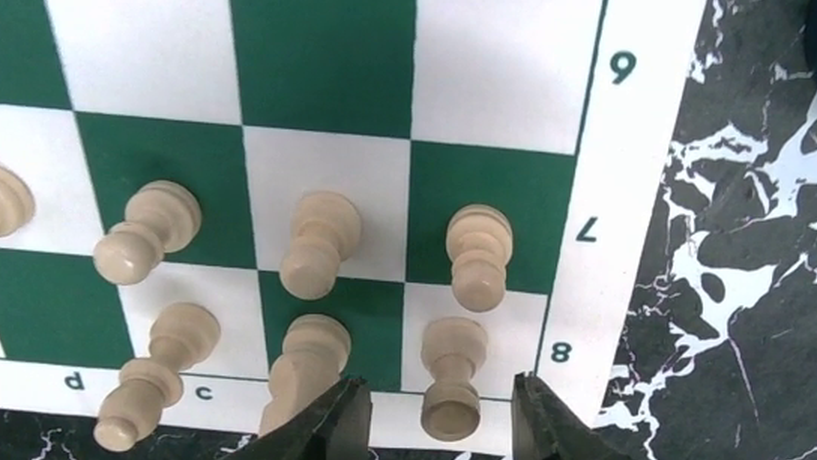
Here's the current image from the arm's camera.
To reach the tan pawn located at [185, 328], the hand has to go left.
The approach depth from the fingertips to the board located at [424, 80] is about 4.1 centimeters.
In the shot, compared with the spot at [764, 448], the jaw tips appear higher.
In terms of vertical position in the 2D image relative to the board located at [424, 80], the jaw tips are further down.
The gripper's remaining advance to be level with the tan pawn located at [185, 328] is 2.1 centimeters.
